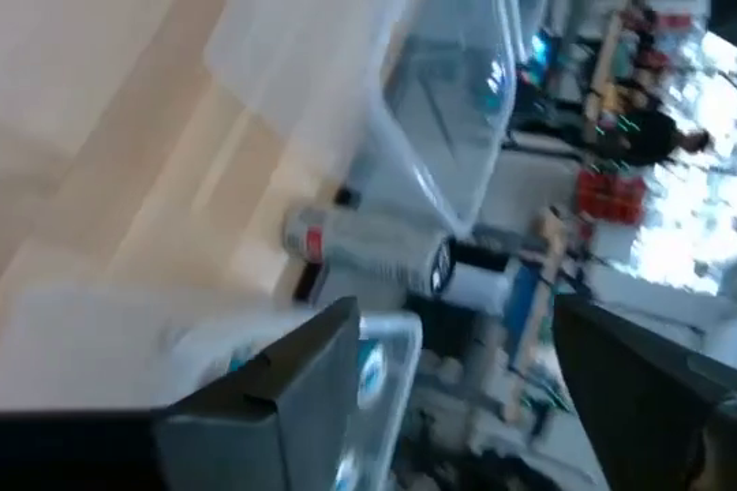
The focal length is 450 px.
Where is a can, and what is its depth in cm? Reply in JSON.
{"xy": [371, 243], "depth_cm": 35.5}
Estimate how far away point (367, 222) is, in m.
0.38
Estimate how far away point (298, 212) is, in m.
0.42
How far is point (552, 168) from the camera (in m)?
3.69
